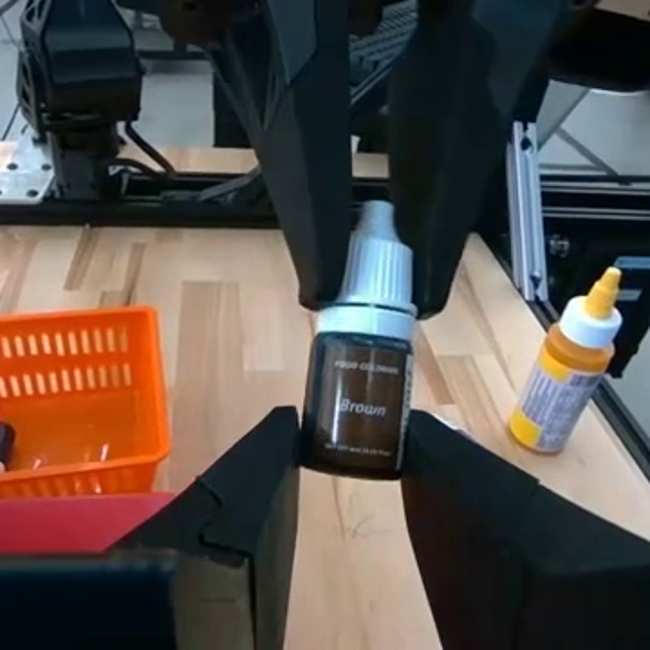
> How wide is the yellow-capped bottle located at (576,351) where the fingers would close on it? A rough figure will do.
3 centimeters.
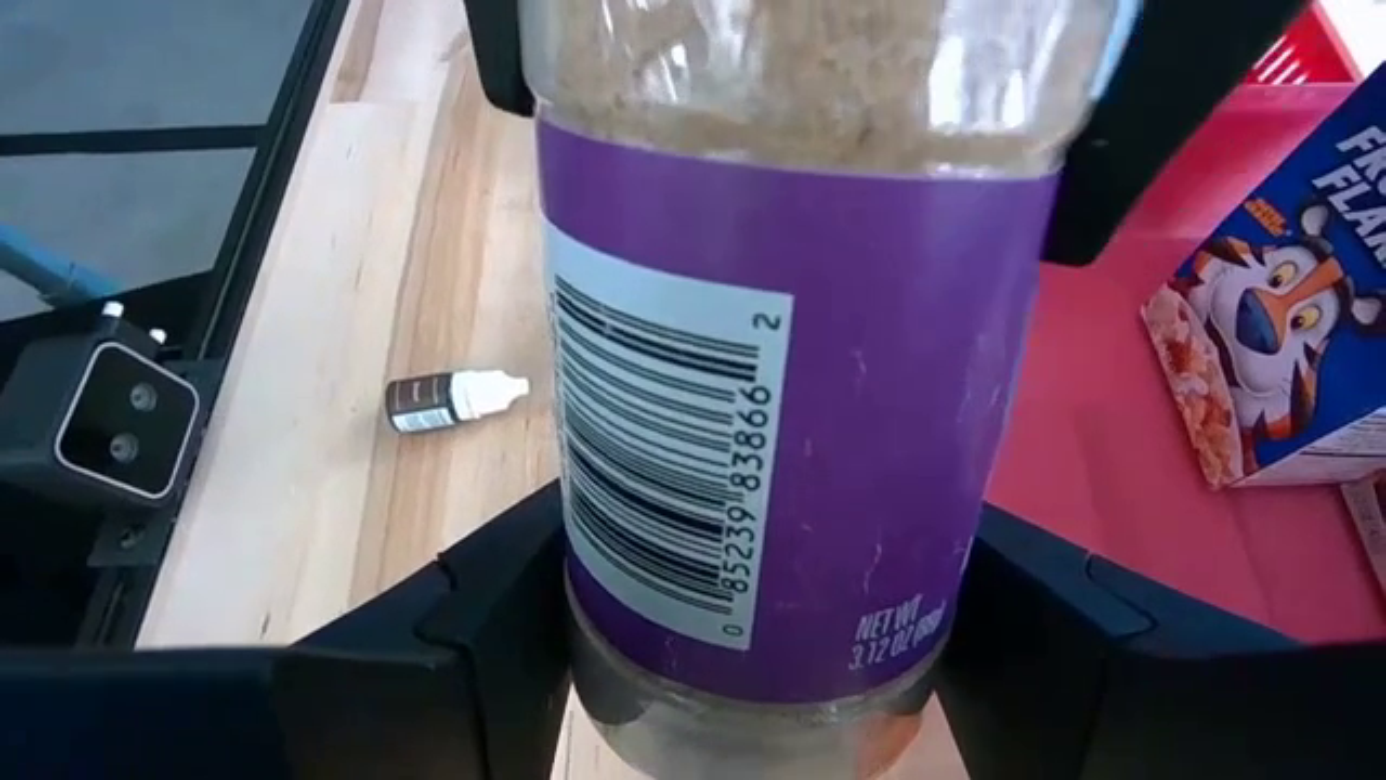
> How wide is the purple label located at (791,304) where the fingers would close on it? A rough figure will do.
4 centimeters.
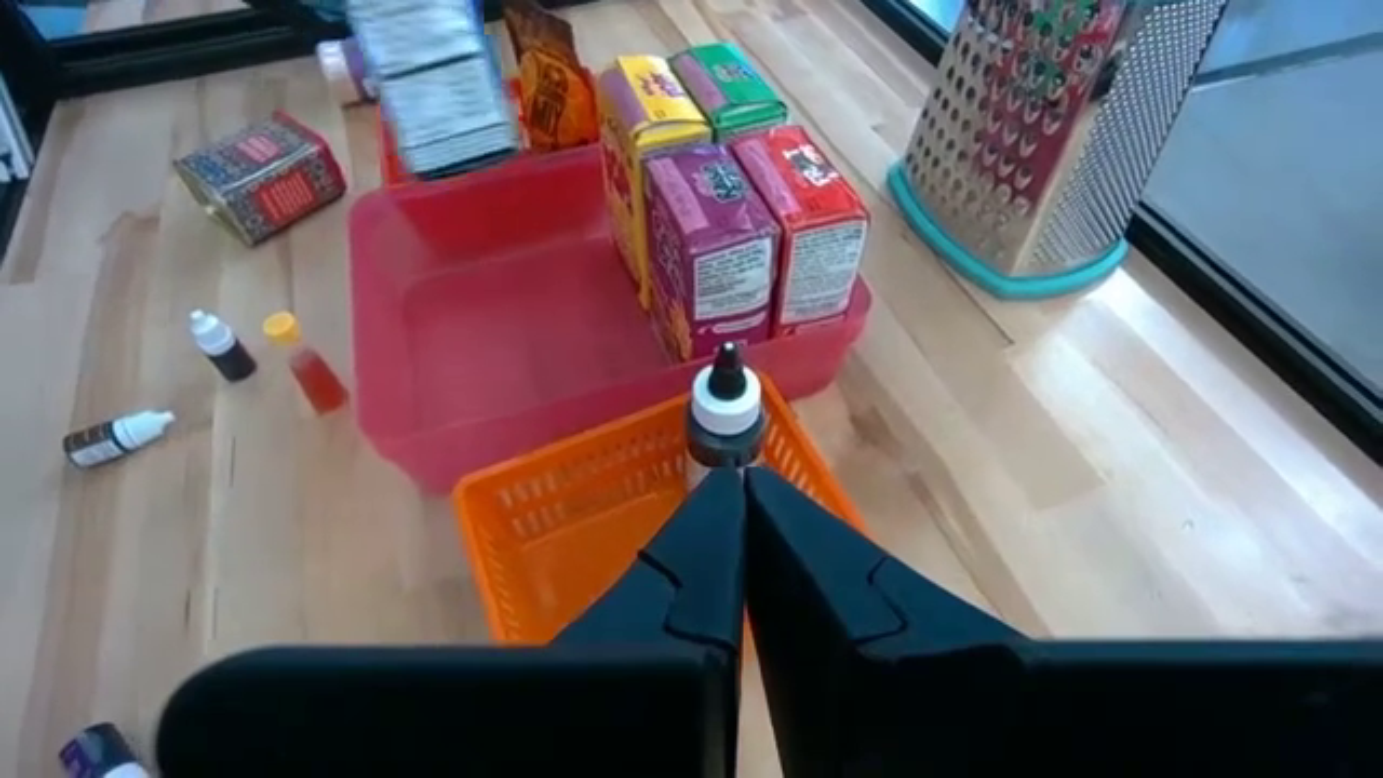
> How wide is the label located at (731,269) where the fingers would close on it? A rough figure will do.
3 centimeters.
